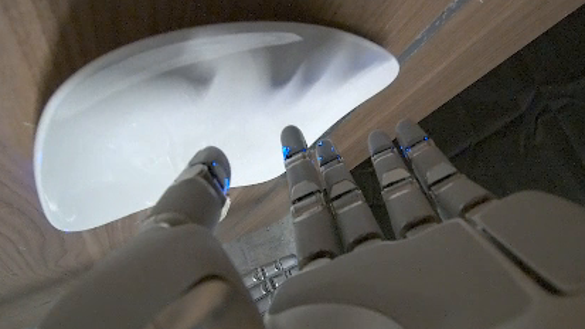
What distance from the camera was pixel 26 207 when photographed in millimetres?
241

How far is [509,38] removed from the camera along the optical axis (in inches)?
13.88

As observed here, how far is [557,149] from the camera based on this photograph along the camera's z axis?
1.297 feet

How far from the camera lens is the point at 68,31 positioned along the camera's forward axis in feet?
0.421

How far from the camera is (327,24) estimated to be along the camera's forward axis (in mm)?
189

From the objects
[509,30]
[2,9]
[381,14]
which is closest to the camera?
[2,9]

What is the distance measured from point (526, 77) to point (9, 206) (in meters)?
0.559

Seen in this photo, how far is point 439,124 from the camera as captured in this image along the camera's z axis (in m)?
0.540

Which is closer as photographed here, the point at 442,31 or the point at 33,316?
the point at 442,31

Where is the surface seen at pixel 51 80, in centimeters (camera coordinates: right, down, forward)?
(-10.1, -3.3, 14.6)

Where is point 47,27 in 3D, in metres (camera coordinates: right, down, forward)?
(-0.086, -0.045, 0.123)

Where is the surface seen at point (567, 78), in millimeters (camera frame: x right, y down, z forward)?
(352, -101, 370)

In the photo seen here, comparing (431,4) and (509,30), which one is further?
(509,30)

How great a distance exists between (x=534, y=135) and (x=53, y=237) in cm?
58.4

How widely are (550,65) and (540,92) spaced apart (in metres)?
0.033

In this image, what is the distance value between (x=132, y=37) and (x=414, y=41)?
21.0 cm

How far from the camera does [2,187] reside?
8.15 inches

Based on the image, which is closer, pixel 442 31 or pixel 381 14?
pixel 381 14

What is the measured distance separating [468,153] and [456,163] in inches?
1.09

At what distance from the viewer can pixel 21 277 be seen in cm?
39.6

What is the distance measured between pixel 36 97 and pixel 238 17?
0.309ft

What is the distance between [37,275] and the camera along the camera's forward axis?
1.376 ft

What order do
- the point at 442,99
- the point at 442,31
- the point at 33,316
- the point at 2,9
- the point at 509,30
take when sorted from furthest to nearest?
1. the point at 33,316
2. the point at 442,99
3. the point at 509,30
4. the point at 442,31
5. the point at 2,9
